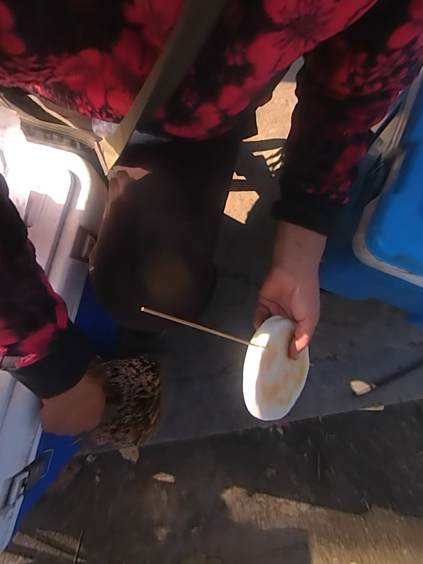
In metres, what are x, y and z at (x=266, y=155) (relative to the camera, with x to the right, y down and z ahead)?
(0.150, -0.346, 0.787)

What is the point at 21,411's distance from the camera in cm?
37.4

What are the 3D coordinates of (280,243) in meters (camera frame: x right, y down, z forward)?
(0.085, -0.048, 0.354)

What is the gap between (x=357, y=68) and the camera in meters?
0.231

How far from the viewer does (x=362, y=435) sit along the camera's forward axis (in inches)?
32.82

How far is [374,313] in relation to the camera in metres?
0.731

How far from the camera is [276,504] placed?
80.4cm

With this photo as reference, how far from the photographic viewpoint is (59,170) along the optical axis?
393 millimetres

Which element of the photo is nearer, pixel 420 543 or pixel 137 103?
pixel 137 103

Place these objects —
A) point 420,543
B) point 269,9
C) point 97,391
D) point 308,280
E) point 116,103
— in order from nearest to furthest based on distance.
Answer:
point 269,9 → point 116,103 → point 308,280 → point 97,391 → point 420,543

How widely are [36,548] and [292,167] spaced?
3.638 feet

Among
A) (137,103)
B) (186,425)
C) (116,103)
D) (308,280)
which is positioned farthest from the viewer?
(186,425)

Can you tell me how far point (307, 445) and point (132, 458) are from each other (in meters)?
0.501

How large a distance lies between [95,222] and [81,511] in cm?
83.5

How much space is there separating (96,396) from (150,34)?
375 millimetres

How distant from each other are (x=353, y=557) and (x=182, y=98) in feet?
3.692

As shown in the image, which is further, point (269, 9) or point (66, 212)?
point (66, 212)

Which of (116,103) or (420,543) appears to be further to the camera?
(420,543)

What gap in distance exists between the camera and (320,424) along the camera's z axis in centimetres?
84.6

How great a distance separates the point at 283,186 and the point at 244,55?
0.180m

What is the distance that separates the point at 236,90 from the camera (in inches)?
8.63

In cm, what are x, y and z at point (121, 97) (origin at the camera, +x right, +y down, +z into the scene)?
(-7.7, -15.8, 24.7)

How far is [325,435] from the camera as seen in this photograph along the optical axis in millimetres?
843
